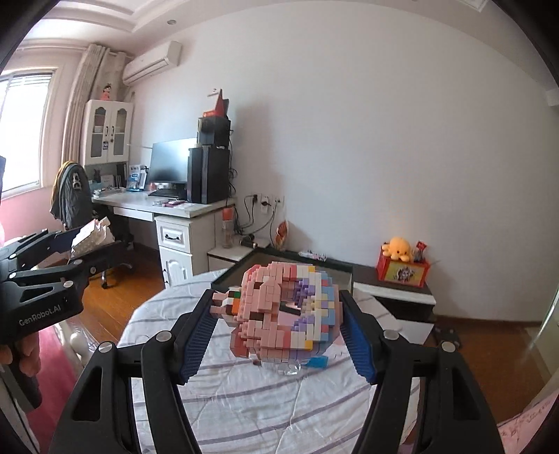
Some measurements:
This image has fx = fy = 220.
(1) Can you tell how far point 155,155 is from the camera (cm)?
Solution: 156.1 centimetres
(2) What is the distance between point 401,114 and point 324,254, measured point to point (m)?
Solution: 1.146 metres
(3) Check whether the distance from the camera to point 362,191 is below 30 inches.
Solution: no
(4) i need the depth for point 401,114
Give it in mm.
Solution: 1074 millimetres
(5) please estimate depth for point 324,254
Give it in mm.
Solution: 1504 millimetres
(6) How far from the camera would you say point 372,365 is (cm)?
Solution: 6.0 centimetres
